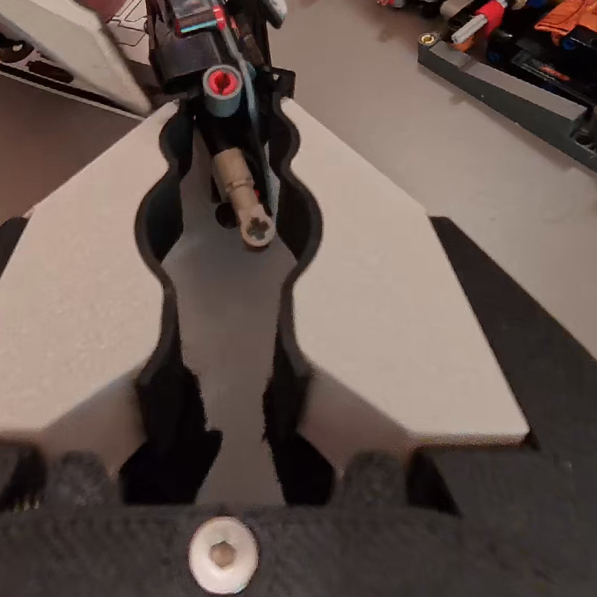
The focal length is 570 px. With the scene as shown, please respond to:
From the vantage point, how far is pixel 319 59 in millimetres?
251

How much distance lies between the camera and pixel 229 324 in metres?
0.211

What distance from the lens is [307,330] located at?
0.079 meters

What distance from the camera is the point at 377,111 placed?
0.236 meters

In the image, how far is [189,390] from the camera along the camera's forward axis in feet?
0.669

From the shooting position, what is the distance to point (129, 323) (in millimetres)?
76
